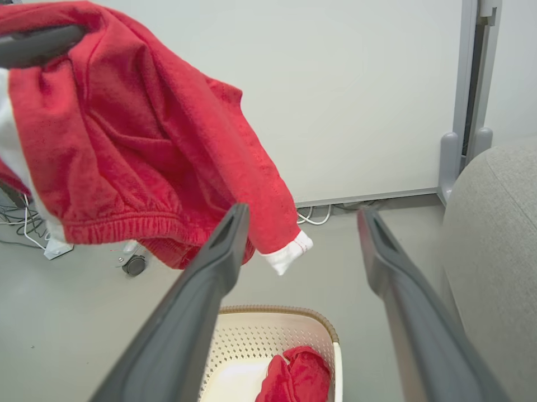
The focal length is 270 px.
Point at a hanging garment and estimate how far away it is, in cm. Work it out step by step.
Location: (134, 140)
Edges: (65, 240), (186, 61)
Size in pixels = √((186 - 65)² + (240 - 61)²) = 216 px
Physical size ≈ 10.6 cm
Depth = focal length · physical size / size in pixels = 270 · 10.6 / 216 = 13.2 cm
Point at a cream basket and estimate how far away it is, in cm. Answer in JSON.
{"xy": [285, 311], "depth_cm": 44.9}
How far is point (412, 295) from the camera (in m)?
0.070
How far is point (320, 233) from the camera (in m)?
0.828
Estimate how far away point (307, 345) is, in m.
0.484
